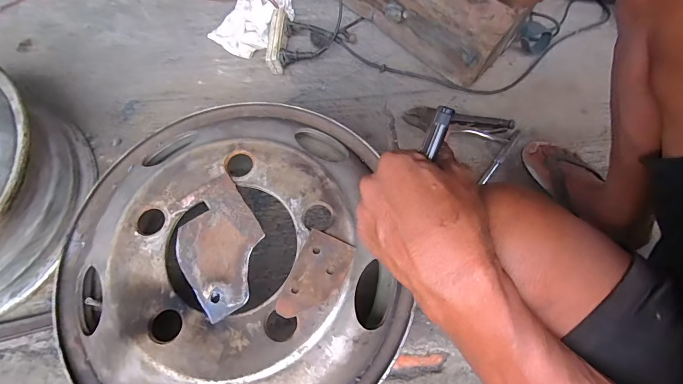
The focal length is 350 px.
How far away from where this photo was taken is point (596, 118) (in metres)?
0.738

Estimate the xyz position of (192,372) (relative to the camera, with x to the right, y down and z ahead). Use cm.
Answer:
(-15.1, 18.2, 35.2)

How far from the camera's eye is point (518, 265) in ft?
0.752

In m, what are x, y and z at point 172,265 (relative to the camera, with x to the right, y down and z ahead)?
(-0.190, 0.083, 0.393)

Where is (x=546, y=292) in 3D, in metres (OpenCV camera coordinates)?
(0.135, 0.066, 0.230)

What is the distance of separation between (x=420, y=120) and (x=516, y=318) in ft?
1.759

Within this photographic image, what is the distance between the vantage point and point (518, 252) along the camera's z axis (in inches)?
9.09

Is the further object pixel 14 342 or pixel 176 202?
pixel 14 342

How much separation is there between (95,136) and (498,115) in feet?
2.666

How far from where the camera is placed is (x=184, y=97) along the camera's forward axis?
72.7 centimetres

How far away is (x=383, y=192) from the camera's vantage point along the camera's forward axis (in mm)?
235

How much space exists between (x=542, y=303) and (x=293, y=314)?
235 millimetres

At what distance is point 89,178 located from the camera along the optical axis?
0.649m

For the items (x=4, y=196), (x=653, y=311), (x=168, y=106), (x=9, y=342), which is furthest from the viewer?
(x=168, y=106)

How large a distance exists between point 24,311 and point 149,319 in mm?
378

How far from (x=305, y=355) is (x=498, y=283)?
0.761 feet

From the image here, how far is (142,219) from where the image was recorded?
1.355 feet

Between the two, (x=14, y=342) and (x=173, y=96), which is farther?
(x=173, y=96)

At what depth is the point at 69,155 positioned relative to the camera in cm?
62.8

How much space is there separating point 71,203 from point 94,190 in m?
0.187

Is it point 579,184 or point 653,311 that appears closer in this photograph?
point 653,311

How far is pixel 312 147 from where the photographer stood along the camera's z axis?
52.6cm

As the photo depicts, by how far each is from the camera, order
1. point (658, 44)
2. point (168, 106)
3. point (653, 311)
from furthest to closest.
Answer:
point (168, 106) > point (658, 44) > point (653, 311)
